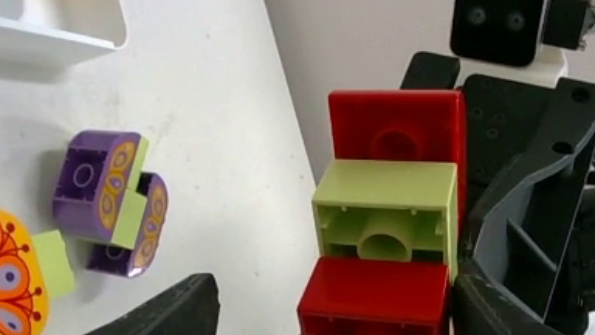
> To wedge a folded napkin into the gap between the red block at (x=374, y=329) and the purple rounded brick at (x=95, y=172), which side of the purple rounded brick at (x=95, y=172) should it go against, from the camera's view: right or left?
Options: left | right
right
> Going sideways from the left border of the picture to the purple rounded brick at (x=95, y=172), would the path cross the red block at (x=374, y=329)'s horizontal position?
Options: yes | no
no
